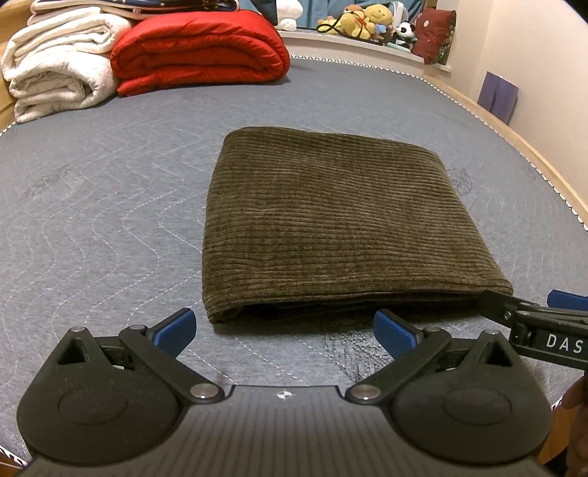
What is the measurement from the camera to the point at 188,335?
0.123 metres

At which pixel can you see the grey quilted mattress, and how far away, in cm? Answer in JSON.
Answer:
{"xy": [92, 219], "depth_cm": 32.5}

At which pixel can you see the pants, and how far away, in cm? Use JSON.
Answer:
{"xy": [330, 219], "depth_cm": 26.3}

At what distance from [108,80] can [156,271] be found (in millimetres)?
817

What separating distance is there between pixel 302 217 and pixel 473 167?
20.86 inches

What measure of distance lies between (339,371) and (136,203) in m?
0.343

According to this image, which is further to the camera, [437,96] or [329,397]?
[437,96]

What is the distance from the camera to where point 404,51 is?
114.4 cm

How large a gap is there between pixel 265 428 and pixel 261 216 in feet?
0.718

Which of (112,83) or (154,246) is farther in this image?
(112,83)

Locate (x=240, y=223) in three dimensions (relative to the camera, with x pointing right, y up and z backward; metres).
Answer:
(-0.044, 0.021, -0.252)

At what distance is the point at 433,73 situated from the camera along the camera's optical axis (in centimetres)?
119.5

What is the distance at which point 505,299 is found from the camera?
128 mm

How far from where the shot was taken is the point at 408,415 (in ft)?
0.165

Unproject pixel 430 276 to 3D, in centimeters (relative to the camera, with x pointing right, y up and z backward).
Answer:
(12.9, -2.7, -22.4)

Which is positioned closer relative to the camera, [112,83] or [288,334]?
[288,334]

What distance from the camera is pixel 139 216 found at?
33.6 centimetres

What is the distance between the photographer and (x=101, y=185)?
379 mm

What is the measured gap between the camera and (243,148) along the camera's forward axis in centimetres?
32.6
